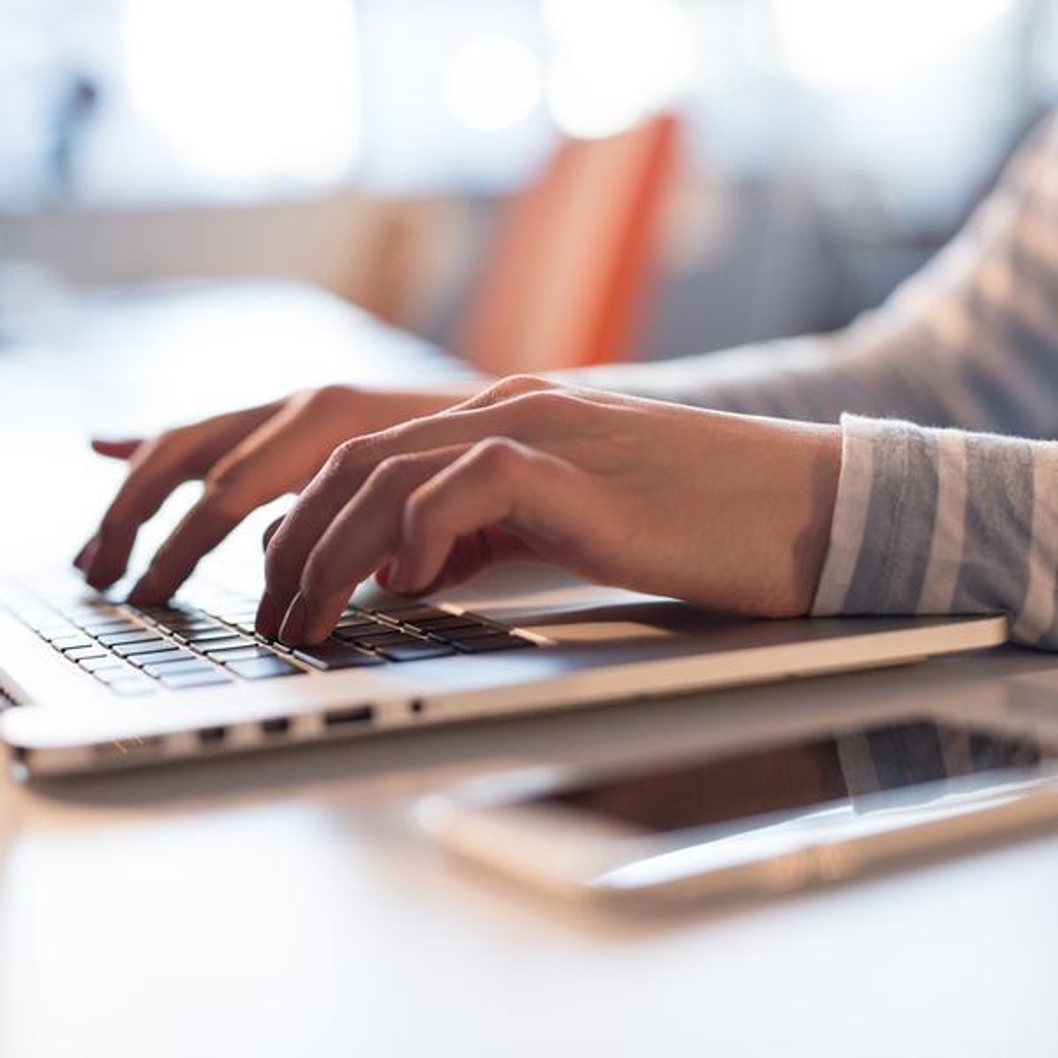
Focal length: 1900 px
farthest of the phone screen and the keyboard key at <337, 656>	the keyboard key
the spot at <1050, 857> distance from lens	13.9 inches
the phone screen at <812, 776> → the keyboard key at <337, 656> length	5.0 inches
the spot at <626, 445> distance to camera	18.2 inches
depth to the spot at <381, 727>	16.1 inches
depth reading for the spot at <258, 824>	14.7 inches
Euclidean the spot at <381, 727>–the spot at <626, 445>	3.9 inches
